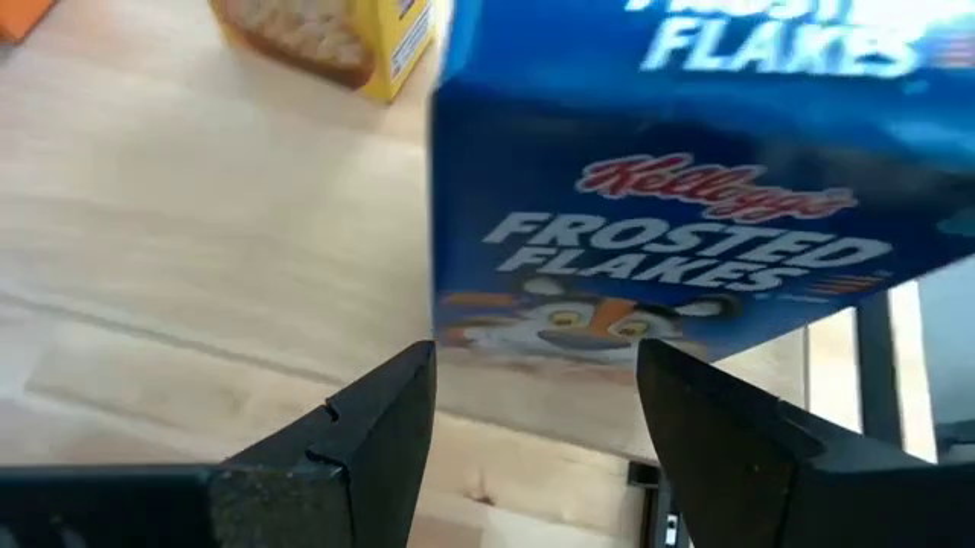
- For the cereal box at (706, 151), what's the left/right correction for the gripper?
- It's 1.2 centimeters right.
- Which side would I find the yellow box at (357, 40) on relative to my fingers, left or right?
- I'm going with left.
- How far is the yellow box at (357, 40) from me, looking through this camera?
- Maybe 16.3 centimeters.
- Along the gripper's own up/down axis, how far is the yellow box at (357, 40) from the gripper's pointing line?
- Looks like 7.1 centimeters up.
